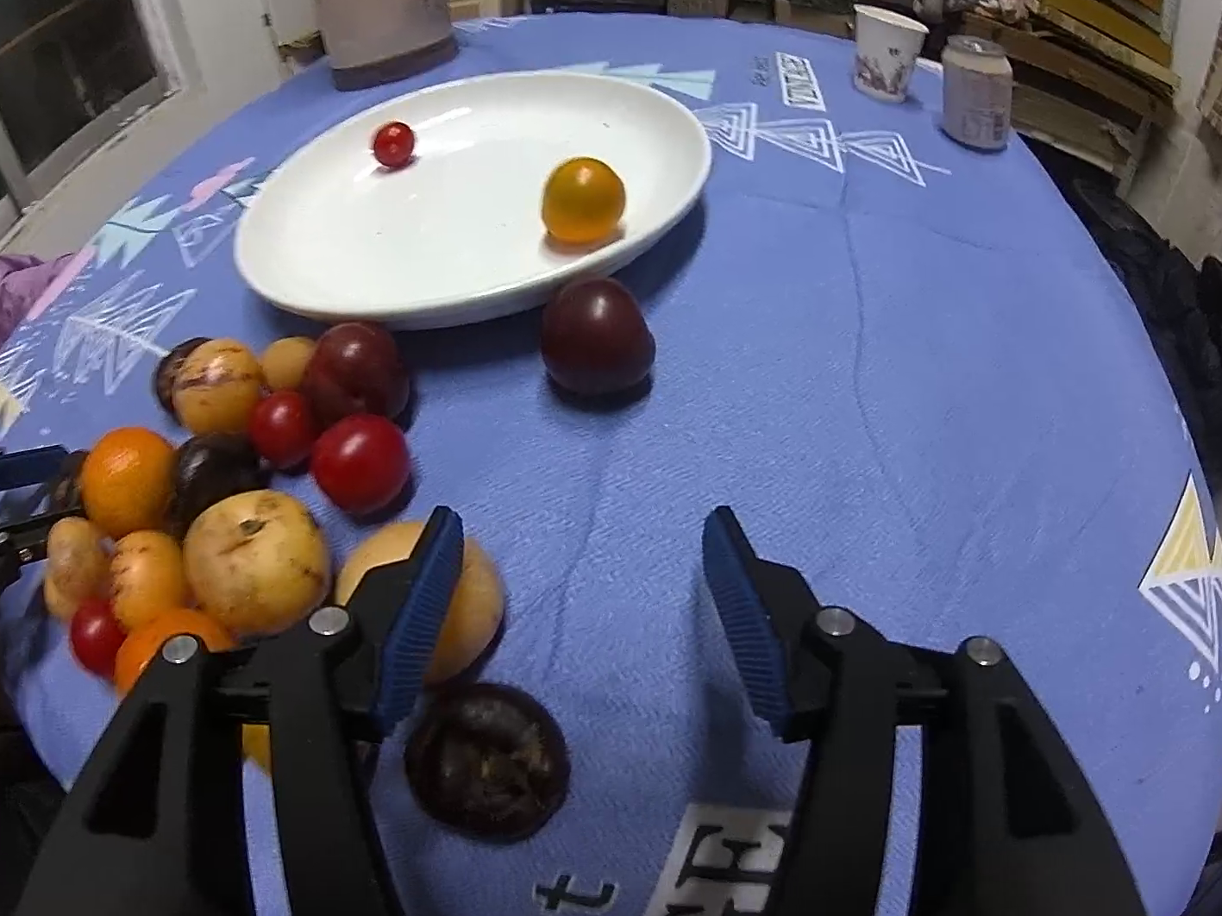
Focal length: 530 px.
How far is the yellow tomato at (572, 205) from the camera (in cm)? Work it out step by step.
True span ≈ 3.7 cm
Edges: (541, 205), (625, 205)
Span in pixels = 625 − 541 = 84 px
Depth = focal length × true span ÷ span in pixels = 530 × 3.7 ÷ 84 = 23.3 cm
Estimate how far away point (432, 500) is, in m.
0.168
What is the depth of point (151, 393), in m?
0.212
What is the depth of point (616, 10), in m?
1.203
